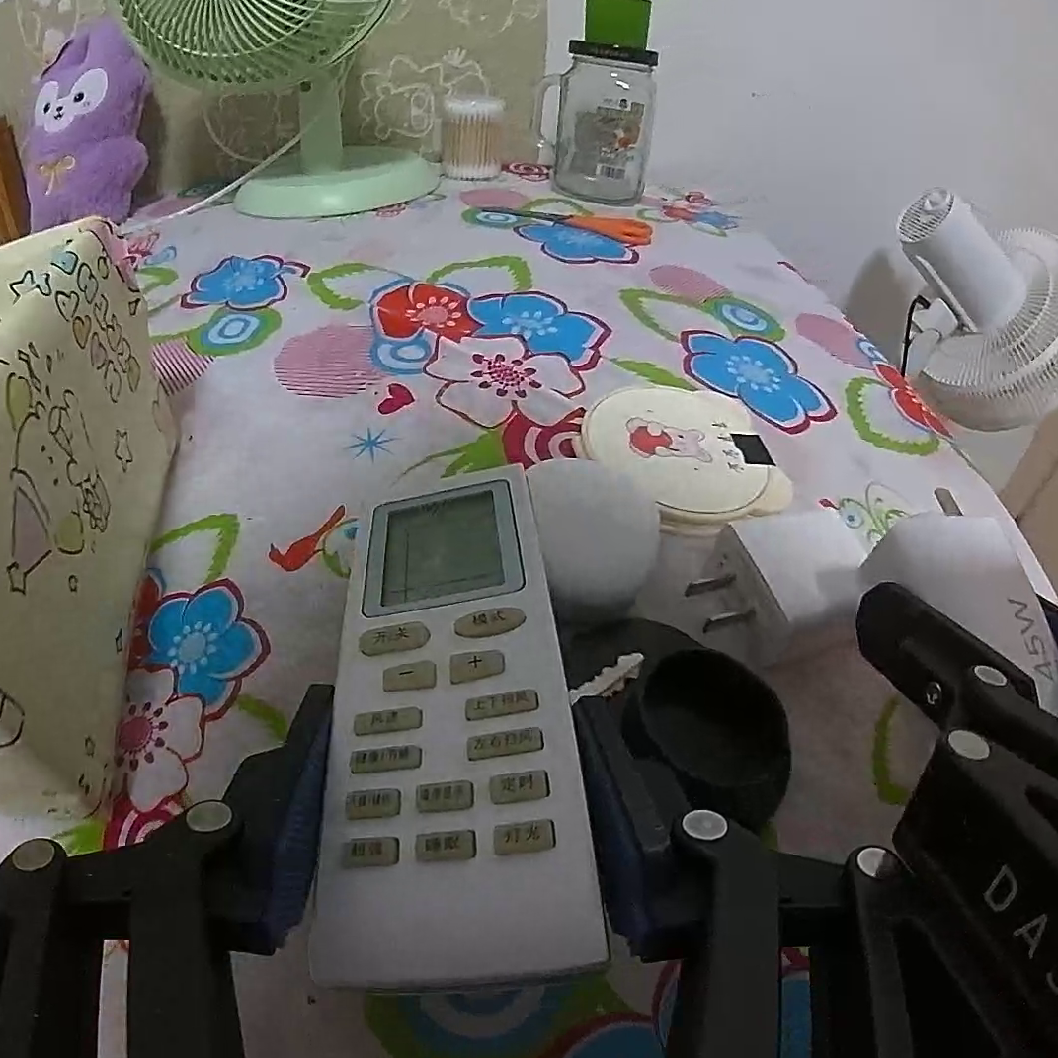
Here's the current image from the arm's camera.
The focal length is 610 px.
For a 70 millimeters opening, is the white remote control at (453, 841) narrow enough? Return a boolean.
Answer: True
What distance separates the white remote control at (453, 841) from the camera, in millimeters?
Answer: 83 millimeters.
